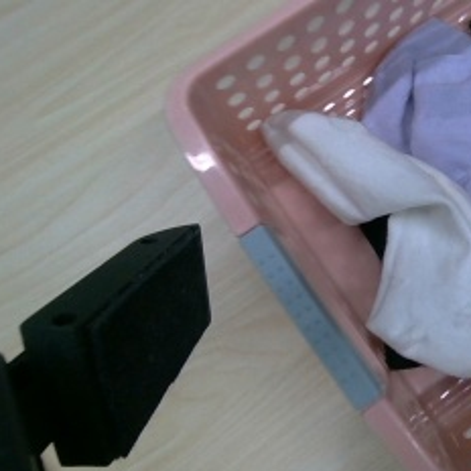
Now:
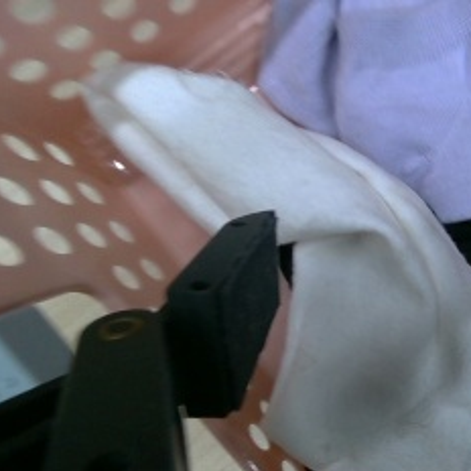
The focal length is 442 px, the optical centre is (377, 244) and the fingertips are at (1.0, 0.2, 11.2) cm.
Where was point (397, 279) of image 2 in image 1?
[453, 233]
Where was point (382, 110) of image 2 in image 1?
[441, 142]
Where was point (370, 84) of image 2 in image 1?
[433, 126]
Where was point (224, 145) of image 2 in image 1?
[351, 157]
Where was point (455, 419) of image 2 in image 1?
out of view
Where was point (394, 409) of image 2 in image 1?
[451, 308]
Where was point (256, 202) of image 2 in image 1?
[373, 187]
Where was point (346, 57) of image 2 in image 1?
[418, 111]
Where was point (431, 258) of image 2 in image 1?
out of view
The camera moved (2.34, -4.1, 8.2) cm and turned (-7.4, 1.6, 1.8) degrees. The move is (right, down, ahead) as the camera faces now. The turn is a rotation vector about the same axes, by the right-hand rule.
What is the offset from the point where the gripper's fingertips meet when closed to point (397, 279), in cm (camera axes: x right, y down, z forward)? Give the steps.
In image 1: (453, 233)
Lens distortion: small
Corrected for the turn = (453, 233) rotated by (7.4, -1.6, -1.8) degrees = (440, 173)
Parallax in y = 173 - 279 = -106 px
Pixels from centre = 173 - 244 = -71 px
Depth = (focal length · move down - pixels from centre · move ahead) / parallax = (442 · (-4.1) - (-71) · 8.2) / (-106) = (-1812.2 - (-582.2)) / (-106) = -1230 / (-106) = 11.6 cm
Right of the camera = (x - centre x) · depth / focal length = (397 - 377) · 11.6 / 442 = 0.5 cm
Down from the camera = (y - centre y) · depth / focal length = (279 - 244) · 11.6 / 442 = 0.9 cm
Offset = (right, down, depth) - fingertips = (0.5, 0.9, 11.6) - (1.0, 0.2, 11.2) = (-0.5, 0.7, 0.4) cm
Between the fingers? yes
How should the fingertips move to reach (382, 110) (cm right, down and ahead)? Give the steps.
In image 1: (441, 142)
Lens distortion: small
Corrected for the turn = (441, 142) rotated by (7.4, -1.6, -1.8) degrees = (426, 78)
Parallax in x = 426 - 382 = 44 px
Pixels from centre = 426 - 377 = 49 px
Depth = (focal length · move right - pixels from centre · move ahead) / parallax = (442 · 2.34 - 49 · 8.2) / 44 = (1034.28 - 401.8) / 44 = 632.48 / 44 = 14.4 cm
Right of the camera = (x - centre x) · depth / focal length = (382 - 377) · 14.4 / 442 = 0.2 cm
Down from the camera = (y - centre y) · depth / focal length = (110 - 244) · 14.4 / 442 = -4.4 cm
Offset = (right, down, depth) - fingertips = (0.2, -4.4, 14.4) - (1.0, 0.2, 11.2) = (-0.8, -4.6, 3.2) cm
Between the fingers? no
